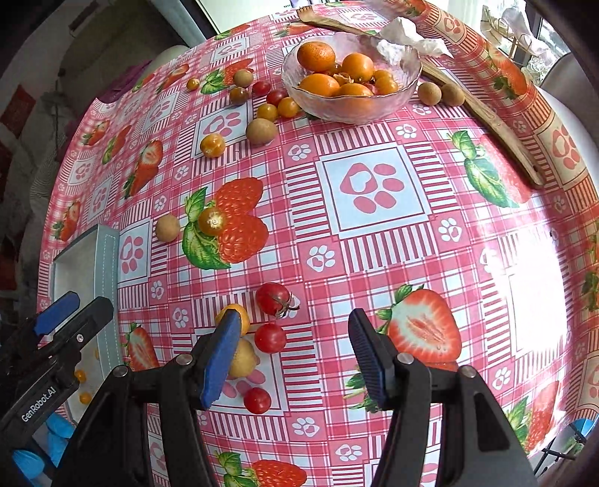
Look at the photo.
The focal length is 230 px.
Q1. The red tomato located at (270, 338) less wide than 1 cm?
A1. Nope

